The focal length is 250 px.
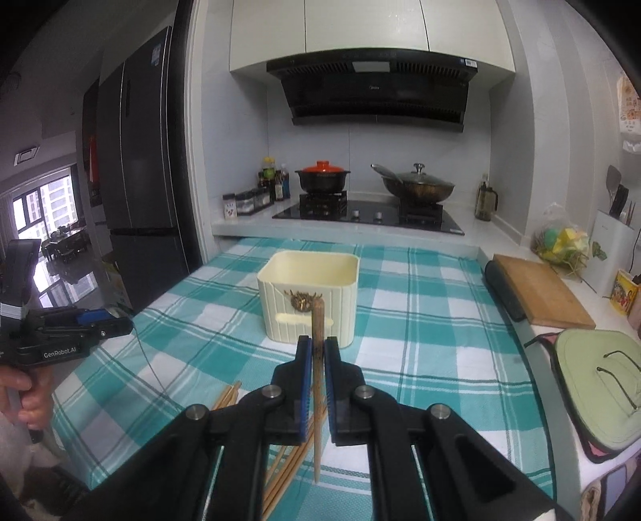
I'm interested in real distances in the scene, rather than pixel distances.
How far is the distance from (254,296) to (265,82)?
4.061 ft

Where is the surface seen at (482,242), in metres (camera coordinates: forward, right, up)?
(0.704, 0.575, 0.121)

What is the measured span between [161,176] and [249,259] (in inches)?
23.95

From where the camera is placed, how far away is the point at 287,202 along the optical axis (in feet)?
4.175

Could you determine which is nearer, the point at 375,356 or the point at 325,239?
the point at 375,356

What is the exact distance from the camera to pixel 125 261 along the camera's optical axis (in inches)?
48.38

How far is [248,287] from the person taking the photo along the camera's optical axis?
598 mm

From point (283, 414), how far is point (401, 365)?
0.342m

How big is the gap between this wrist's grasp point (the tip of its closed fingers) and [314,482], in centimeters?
20.7

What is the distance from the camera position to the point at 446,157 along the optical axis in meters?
1.023

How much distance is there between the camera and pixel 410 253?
2.419ft

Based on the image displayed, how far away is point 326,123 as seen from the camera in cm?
113.2

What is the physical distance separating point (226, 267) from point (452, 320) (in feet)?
2.018

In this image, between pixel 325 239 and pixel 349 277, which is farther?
pixel 325 239

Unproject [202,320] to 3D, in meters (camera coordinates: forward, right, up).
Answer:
(0.476, -0.240, -0.092)

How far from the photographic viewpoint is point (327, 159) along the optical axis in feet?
4.030

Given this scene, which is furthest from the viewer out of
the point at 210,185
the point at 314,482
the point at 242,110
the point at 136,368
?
the point at 242,110

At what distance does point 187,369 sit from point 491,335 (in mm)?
577

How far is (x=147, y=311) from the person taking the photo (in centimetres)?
49.7

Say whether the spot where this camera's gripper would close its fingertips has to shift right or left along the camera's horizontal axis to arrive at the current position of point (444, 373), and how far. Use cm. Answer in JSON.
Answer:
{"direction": "right", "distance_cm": 20.3}

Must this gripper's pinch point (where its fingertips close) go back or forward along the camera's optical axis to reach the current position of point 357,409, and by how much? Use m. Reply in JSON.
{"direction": "back", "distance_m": 0.060}

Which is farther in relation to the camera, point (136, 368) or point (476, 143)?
point (476, 143)

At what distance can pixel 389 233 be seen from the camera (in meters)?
0.766

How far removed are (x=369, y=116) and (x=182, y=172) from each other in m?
0.887

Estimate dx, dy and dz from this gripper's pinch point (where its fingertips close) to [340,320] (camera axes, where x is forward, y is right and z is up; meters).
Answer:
(0.249, 0.037, -0.031)

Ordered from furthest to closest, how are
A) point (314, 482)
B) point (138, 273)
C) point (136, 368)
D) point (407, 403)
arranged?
point (138, 273) > point (136, 368) > point (407, 403) > point (314, 482)

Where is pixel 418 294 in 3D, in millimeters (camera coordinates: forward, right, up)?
(542, 240, -40)
